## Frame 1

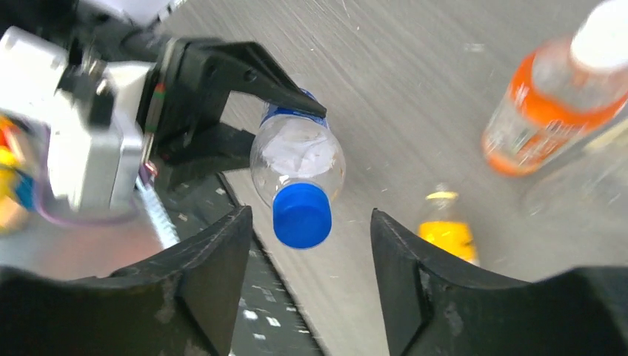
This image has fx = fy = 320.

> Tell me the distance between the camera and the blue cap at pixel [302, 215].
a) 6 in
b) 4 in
a
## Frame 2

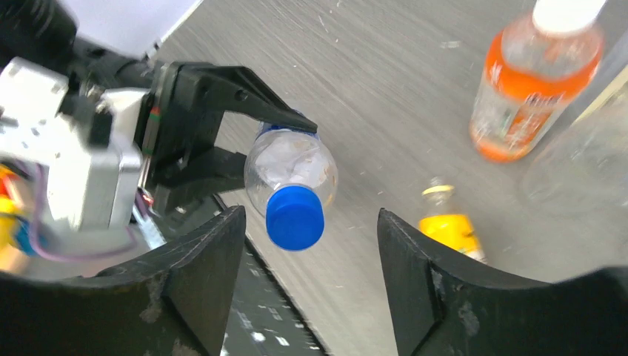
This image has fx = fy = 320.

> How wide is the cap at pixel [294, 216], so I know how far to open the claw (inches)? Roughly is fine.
1 in.
